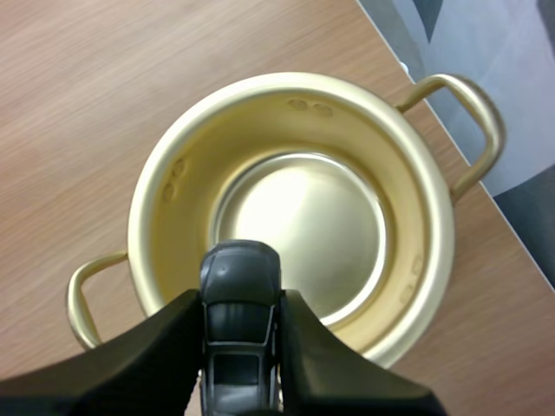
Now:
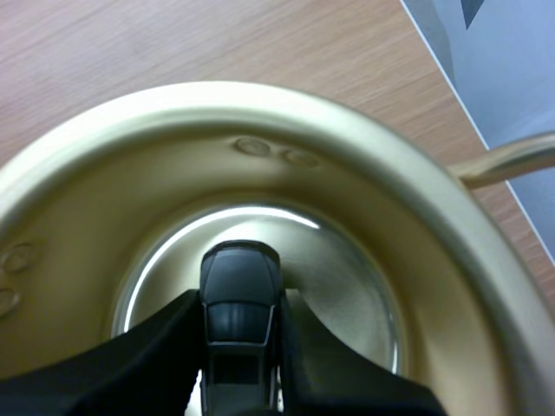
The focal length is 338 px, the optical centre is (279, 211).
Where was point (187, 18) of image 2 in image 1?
[245, 47]
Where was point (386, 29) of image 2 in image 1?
[367, 46]
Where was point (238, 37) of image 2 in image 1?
[277, 57]
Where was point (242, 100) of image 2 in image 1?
[293, 81]
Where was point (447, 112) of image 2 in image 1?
[406, 92]
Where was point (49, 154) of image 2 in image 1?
[199, 113]
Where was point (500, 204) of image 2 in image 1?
[442, 144]
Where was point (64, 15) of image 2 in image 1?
[168, 50]
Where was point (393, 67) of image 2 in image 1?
[372, 68]
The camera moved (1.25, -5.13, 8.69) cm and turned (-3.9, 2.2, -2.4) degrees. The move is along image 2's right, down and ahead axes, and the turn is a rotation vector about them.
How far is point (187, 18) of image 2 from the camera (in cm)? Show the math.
In image 1: (245, 47)
Lens distortion: small
With the camera's turn undone = (245, 47) rotated by (3.9, -2.2, 2.4) degrees = (238, 15)
Shift in x = 238 - 187 = 51 px
Pixels from centre = 238 - 279 = -41 px
Depth = (focal length * move right - pixels from centre * move ahead) / shift = (338 * 1.25 - (-41) * 8.69) / 51 = (422.5 - (-356.29)) / 51 = 778.79 / 51 = 15.3 cm
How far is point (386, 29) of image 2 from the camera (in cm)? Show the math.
In image 1: (367, 46)
Lens distortion: small
With the camera's turn undone = (367, 46) rotated by (3.9, -2.2, 2.4) degrees = (364, 22)
Shift in x = 364 - 386 = -22 px
Pixels from centre = 364 - 279 = 85 px
Depth = (focal length * move right - pixels from centre * move ahead) / shift = (338 * 1.25 - 85 * 8.69) / (-22) = (422.5 - 738.65) / (-22) = -316.15 / (-22) = 14.4 cm
